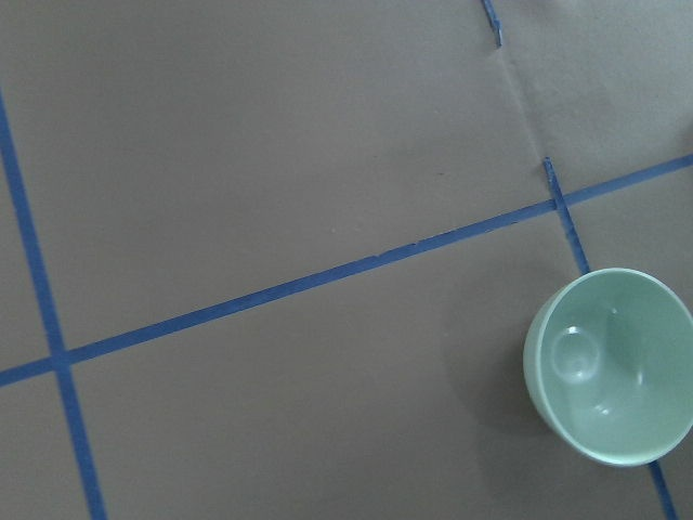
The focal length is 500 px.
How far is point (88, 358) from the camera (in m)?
0.348
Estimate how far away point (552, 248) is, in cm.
42.2
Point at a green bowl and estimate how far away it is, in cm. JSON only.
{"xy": [610, 341], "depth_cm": 40.4}
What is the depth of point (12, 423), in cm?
33.3
